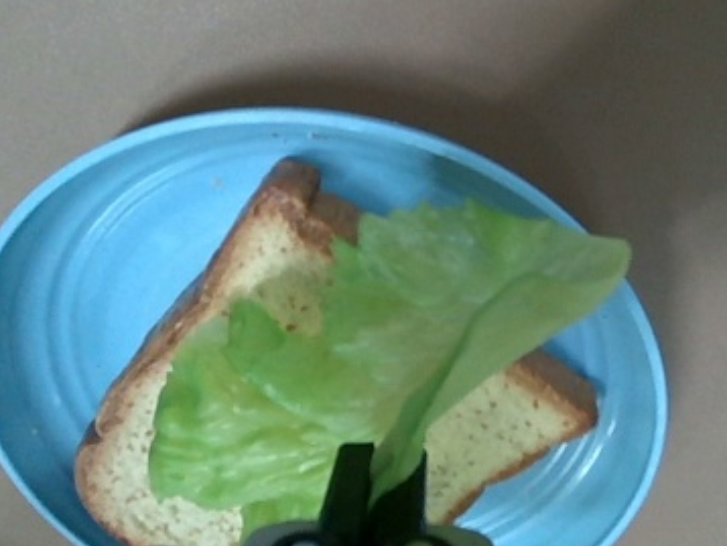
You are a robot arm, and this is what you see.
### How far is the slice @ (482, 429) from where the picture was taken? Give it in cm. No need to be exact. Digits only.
22

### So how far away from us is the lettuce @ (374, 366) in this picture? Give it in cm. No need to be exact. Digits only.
16

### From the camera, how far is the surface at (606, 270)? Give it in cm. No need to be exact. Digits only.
15

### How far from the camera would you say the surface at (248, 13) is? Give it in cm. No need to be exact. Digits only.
19

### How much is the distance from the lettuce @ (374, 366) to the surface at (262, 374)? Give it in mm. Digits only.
25

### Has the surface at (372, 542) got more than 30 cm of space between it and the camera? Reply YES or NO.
NO

